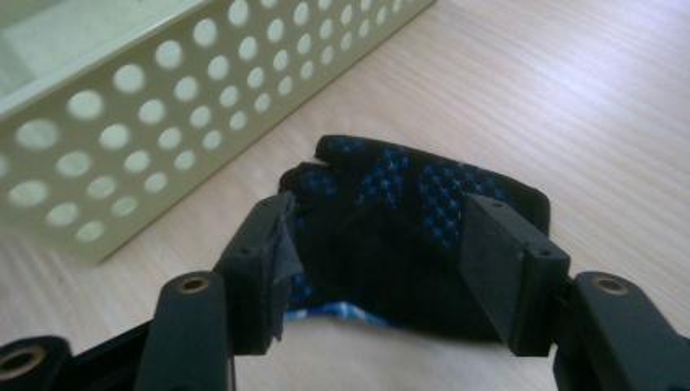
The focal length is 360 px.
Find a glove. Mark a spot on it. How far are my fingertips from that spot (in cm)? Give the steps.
Where the fingertips would meet: at (372, 216), depth: about 11.2 cm
Glove: at (379, 215), depth: about 15.1 cm
Forward = object depth - fingertip depth = 15.1 - 11.2 = 3.9 cm
Right of the fingertips: about 0.6 cm
Down from the fingertips: about 0.2 cm
Total distance = sqrt(forward^2 + right^2 + down^2) = sqrt(3.9^2 + 0.6^2 + 0.2^2) = 4.0 cm
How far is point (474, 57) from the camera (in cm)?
21.2
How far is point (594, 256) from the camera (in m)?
0.153
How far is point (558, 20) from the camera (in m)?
0.227
